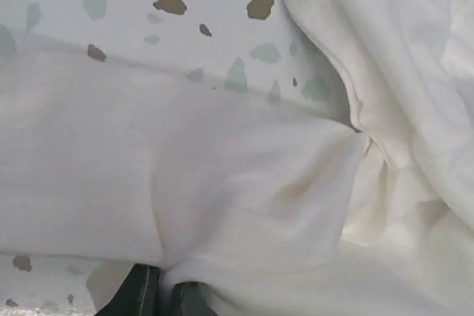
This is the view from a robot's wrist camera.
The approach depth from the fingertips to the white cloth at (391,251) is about 3.7 inches.
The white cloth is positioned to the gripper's right.
